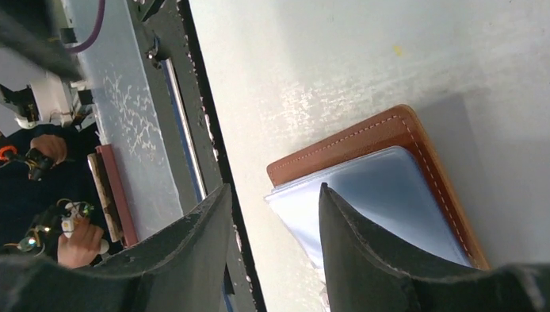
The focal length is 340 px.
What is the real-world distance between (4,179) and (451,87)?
124.9 centimetres

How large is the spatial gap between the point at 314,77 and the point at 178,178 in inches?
9.40

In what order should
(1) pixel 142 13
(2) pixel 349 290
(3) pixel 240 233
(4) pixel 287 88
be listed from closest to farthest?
1. (2) pixel 349 290
2. (4) pixel 287 88
3. (3) pixel 240 233
4. (1) pixel 142 13

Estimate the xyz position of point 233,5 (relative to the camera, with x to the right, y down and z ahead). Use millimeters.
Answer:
(-26, -93, 212)

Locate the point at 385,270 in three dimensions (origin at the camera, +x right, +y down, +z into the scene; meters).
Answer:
(0.021, 0.022, 0.064)

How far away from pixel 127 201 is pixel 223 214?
602mm

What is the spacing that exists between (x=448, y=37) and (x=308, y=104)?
0.08 metres

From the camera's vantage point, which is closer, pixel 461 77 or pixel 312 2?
pixel 461 77

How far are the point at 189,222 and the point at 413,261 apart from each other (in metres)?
0.06

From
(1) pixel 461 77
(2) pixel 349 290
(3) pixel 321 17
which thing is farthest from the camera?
(3) pixel 321 17

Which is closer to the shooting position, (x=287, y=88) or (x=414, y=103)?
(x=414, y=103)

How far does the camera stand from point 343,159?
14.7cm

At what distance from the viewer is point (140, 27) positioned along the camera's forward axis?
34.2 centimetres

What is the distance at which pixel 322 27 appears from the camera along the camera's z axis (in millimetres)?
158

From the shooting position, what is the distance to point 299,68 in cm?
17.7

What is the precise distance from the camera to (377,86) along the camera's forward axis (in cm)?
14.2

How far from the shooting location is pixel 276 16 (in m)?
0.18

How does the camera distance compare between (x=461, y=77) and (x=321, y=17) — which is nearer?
(x=461, y=77)

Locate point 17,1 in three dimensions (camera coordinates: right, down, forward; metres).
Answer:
(-0.096, -0.057, 0.127)

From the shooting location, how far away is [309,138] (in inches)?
7.31

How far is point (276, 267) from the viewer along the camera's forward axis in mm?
253

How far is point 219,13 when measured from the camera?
227 millimetres

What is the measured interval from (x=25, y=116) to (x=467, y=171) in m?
1.04
